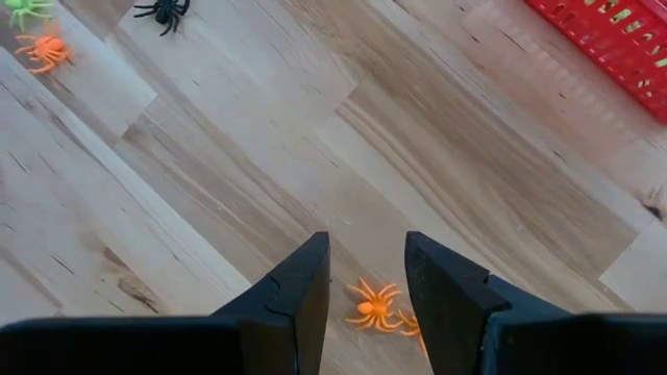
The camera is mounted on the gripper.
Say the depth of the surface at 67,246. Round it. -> about 20 centimeters
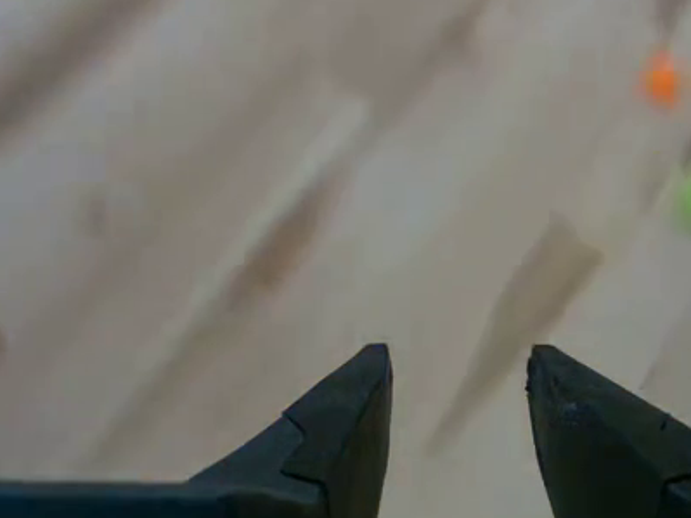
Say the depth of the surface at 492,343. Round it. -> about 24 centimeters
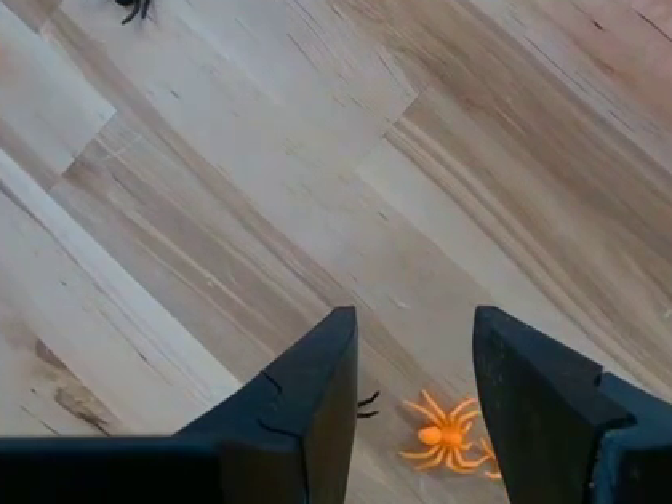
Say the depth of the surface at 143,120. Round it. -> about 21 centimeters
